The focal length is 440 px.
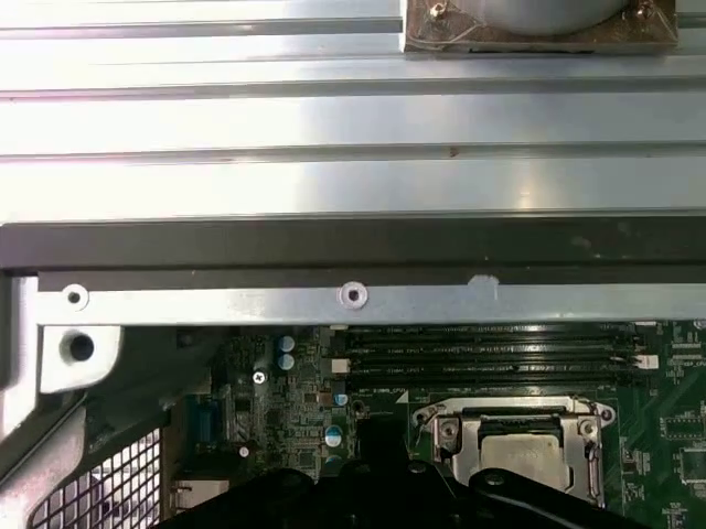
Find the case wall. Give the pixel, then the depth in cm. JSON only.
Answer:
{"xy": [353, 254], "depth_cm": 7.7}

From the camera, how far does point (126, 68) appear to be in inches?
10.17

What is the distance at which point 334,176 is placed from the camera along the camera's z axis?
25.7 cm

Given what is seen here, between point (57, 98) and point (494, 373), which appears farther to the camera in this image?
point (57, 98)

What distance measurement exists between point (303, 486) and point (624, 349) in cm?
18.3

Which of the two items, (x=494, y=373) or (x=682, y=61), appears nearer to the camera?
(x=494, y=373)

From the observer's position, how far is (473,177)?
25.8 cm

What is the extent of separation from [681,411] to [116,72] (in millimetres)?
364

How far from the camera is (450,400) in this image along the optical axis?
220mm

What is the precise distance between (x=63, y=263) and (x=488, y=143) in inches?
9.30

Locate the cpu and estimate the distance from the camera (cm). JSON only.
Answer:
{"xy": [528, 456], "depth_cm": 21.1}

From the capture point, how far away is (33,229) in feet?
0.255

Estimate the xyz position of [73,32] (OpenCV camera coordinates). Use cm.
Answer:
(-16.5, -14.2, 25.9)

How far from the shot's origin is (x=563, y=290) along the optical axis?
77 millimetres

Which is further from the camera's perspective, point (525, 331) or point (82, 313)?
point (525, 331)

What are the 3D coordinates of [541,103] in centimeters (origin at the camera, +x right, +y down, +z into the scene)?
(11.4, -9.9, 25.9)

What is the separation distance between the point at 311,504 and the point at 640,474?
0.201 meters

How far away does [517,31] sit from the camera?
9.84 inches

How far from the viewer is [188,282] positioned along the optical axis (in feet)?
0.256
